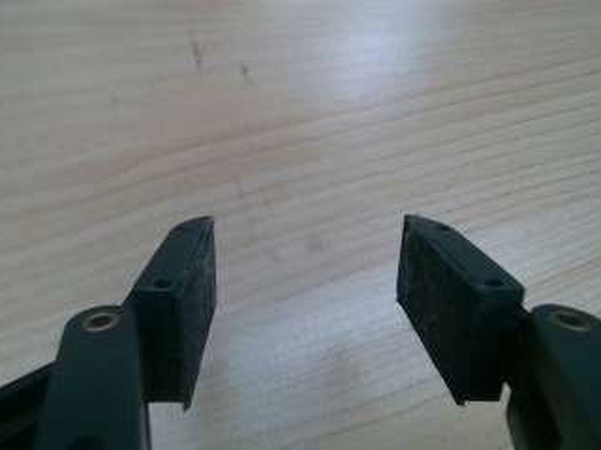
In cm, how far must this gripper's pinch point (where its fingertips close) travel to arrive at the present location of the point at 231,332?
4.1

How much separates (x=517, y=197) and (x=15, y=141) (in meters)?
0.21

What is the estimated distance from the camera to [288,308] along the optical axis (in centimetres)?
13.8

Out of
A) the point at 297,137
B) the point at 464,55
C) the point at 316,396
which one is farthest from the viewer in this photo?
the point at 464,55

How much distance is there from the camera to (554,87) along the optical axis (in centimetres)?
21.9

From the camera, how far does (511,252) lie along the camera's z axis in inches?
6.37

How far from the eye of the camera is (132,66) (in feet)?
0.62

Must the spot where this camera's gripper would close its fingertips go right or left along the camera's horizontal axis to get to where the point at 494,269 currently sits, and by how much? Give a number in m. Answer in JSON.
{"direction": "right", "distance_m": 0.035}

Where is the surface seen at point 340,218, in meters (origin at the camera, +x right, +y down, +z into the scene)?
(0.015, -0.003, 0.159)

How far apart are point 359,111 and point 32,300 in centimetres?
15.4

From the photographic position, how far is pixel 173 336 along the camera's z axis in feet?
0.23

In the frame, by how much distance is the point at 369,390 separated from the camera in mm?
128

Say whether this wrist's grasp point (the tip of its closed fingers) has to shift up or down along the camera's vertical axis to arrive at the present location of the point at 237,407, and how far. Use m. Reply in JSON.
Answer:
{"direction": "down", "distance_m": 0.048}

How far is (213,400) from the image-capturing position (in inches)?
4.69

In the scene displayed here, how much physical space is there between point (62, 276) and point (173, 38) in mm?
136

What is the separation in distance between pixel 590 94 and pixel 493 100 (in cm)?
5.4

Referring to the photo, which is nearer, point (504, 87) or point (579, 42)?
point (504, 87)

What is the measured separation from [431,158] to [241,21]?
0.13m

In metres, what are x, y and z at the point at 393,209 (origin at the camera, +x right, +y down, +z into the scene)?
(0.036, -0.006, 0.165)

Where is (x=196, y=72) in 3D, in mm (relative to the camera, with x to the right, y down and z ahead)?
(-51, -74, 192)

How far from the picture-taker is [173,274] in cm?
7.3

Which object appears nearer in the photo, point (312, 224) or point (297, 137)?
point (312, 224)

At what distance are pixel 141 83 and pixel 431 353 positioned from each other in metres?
0.17

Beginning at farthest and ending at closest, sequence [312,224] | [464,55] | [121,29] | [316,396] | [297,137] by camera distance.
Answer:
[464,55] → [121,29] → [297,137] → [312,224] → [316,396]

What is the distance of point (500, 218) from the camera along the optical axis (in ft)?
0.56

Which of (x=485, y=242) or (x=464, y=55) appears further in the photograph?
(x=464, y=55)

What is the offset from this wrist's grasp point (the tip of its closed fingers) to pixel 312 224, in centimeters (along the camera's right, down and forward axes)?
(0.4, -0.7, 4.3)
